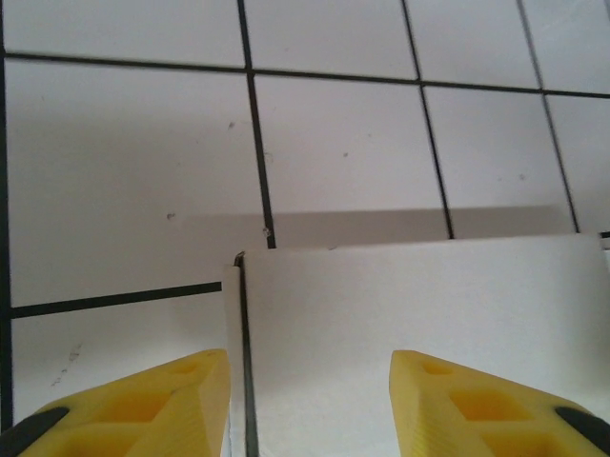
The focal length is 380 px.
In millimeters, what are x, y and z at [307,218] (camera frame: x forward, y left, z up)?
(177, -2, 6)

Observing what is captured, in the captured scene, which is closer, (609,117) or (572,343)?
(572,343)

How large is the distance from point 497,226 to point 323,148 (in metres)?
0.11

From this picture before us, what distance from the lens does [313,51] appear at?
0.640 feet

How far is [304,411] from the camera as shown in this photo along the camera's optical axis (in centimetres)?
13.4

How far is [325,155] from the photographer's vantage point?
186mm

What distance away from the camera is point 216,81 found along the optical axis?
6.86 inches

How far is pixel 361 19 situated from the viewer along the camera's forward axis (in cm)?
21.0

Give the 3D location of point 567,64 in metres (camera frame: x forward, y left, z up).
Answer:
(0.265, -0.188, 0.118)

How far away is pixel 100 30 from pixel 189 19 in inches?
1.54

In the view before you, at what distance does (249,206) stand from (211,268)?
0.106 feet

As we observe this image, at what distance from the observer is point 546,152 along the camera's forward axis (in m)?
0.24

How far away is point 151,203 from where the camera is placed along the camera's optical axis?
0.15 m

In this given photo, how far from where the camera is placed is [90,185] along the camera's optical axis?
0.15 meters

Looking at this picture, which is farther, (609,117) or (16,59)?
(609,117)

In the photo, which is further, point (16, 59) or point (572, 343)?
point (572, 343)

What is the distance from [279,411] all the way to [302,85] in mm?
149

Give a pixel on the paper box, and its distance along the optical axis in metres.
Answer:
(429, 305), 0.157 metres
